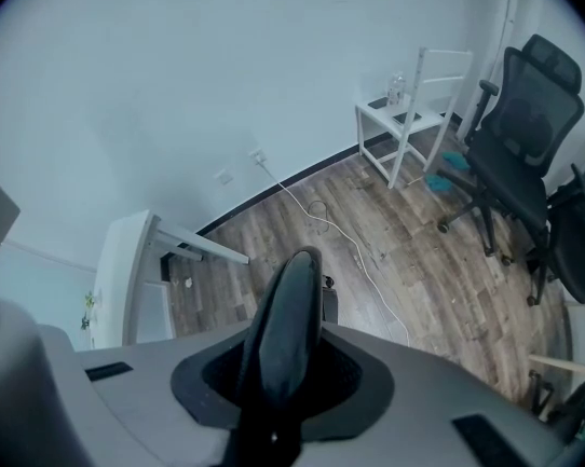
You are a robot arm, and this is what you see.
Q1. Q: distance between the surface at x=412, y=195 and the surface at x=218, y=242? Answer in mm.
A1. Approximately 1497 mm.

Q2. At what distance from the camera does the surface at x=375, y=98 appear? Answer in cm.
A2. Approximately 77.7 cm.

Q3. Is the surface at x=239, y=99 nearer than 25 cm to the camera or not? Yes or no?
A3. No.

